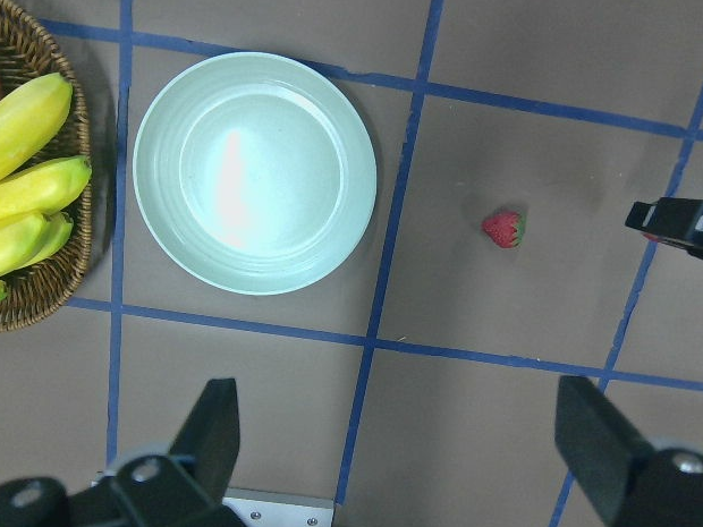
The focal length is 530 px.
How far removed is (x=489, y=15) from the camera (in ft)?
1.36

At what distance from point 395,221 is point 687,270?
0.910 ft

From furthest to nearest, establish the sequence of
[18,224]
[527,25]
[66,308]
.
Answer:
1. [66,308]
2. [527,25]
3. [18,224]

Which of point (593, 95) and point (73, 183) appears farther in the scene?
point (593, 95)

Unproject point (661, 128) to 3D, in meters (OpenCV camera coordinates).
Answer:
(0.264, -0.115, 0.446)

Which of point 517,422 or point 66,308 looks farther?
point 517,422

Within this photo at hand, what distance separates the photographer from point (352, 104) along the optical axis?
43.6 centimetres

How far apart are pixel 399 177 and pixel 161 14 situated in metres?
0.23

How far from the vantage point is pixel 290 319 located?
19.54 inches

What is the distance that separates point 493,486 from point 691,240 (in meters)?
0.36

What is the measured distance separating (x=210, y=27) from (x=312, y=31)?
80 mm

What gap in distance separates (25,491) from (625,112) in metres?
0.48

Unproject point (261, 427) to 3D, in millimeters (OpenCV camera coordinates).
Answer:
(-90, 165, 534)

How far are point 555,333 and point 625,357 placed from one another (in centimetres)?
7.8

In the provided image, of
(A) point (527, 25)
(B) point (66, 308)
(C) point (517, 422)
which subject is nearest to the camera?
(A) point (527, 25)

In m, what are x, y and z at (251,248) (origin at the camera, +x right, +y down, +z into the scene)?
(-0.088, -0.013, 0.464)

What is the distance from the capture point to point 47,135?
38.6 cm

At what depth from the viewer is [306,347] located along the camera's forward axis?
506 mm

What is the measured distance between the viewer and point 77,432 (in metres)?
0.53

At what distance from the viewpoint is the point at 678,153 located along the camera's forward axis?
453mm

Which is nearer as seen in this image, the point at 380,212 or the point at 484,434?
the point at 380,212

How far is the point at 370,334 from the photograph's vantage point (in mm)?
503

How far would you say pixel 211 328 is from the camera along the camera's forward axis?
1.632 feet
